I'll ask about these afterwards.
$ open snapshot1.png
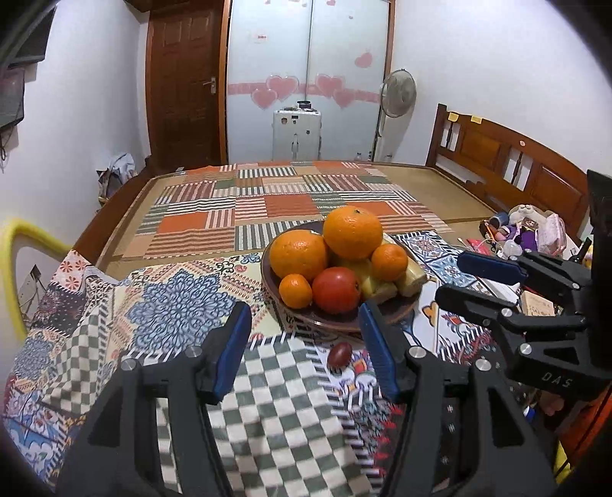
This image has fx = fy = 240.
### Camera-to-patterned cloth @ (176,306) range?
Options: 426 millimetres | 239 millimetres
239 millimetres

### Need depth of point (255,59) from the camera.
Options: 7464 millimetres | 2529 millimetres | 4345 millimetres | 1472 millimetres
1472 millimetres

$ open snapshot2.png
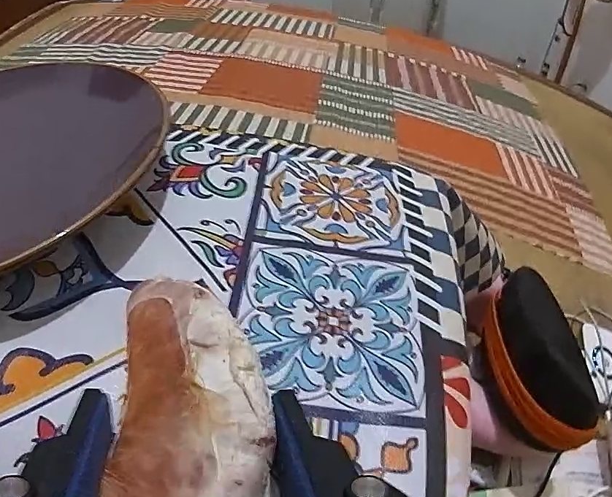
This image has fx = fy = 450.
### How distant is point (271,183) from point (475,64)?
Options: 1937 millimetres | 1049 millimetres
1049 millimetres

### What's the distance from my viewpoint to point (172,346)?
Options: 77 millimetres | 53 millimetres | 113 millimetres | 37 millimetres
113 millimetres

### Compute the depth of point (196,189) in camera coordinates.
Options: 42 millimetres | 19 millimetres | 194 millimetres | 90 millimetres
194 millimetres

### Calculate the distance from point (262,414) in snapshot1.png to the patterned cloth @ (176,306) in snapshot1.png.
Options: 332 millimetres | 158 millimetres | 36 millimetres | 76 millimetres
158 millimetres

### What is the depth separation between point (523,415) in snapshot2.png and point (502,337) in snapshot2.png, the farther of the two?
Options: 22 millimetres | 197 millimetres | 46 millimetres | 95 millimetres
46 millimetres

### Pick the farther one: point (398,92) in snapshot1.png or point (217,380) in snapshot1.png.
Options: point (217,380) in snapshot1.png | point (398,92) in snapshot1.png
point (398,92) in snapshot1.png

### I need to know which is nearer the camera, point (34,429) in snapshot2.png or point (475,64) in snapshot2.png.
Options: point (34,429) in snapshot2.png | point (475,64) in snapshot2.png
point (34,429) in snapshot2.png

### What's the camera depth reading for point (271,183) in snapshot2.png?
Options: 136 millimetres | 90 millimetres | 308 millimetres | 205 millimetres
205 millimetres

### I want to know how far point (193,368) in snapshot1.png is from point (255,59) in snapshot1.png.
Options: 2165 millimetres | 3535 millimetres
2165 millimetres

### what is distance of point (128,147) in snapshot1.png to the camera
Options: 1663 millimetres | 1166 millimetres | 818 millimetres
1663 millimetres

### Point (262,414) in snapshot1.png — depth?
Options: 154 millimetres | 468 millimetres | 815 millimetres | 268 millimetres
154 millimetres

